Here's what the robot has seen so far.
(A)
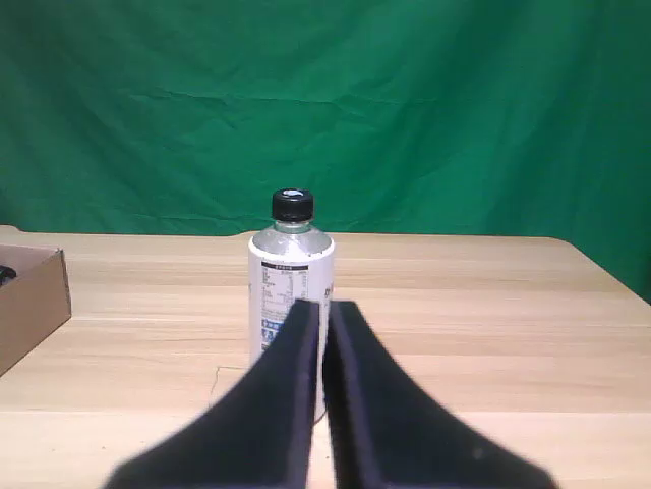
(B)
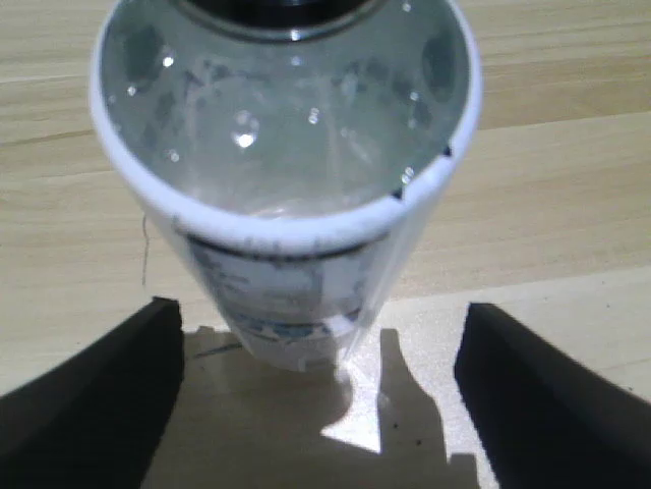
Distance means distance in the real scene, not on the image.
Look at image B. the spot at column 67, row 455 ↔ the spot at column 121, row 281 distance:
16.3 centimeters
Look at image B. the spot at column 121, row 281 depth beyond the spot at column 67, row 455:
15.3 centimeters
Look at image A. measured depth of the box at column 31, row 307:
47.8 centimeters
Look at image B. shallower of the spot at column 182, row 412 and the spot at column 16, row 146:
The spot at column 182, row 412
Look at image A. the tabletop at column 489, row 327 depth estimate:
56.2 centimeters
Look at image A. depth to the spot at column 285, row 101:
82.5 centimeters
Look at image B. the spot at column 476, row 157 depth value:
25.3 centimeters
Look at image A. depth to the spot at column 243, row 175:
86.5 centimeters
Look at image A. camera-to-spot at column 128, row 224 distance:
88.2 centimeters
